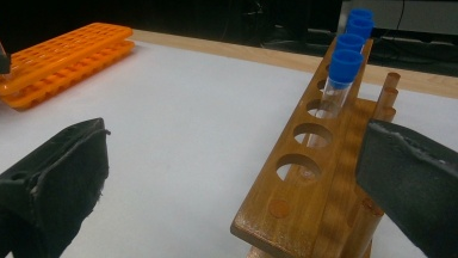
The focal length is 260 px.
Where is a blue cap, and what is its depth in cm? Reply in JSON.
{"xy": [346, 57], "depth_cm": 15.3}
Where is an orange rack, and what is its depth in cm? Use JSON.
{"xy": [56, 63], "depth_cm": 40.0}
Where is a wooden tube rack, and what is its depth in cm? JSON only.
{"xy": [308, 215], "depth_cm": 11.5}
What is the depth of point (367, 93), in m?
0.324
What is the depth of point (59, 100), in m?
0.397
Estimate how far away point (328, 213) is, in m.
0.189
